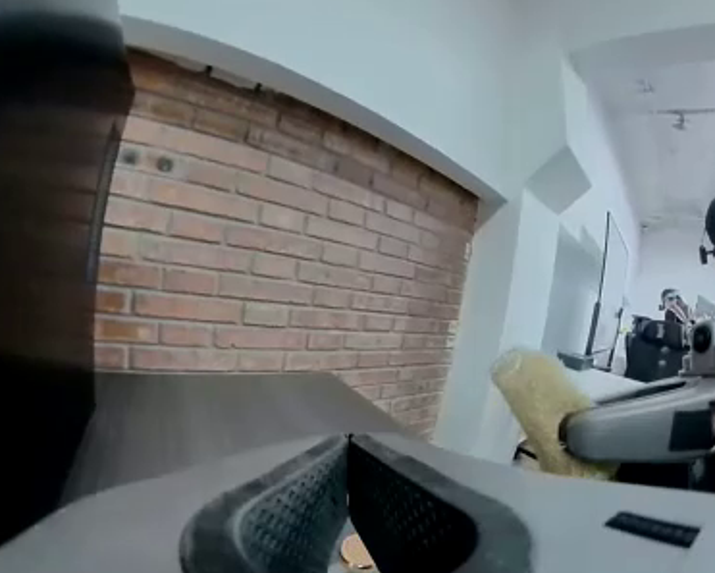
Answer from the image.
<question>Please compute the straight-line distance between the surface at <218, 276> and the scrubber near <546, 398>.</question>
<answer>about 63.6 centimetres</answer>
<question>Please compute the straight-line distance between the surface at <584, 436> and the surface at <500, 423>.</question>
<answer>about 118.7 centimetres</answer>
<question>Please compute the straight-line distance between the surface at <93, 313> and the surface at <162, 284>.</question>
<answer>about 23.7 centimetres</answer>
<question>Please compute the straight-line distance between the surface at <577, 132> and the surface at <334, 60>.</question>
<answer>about 99.9 centimetres</answer>
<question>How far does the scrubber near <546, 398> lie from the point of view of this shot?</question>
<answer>about 13.3 centimetres</answer>
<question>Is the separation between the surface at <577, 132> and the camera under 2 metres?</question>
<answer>yes</answer>
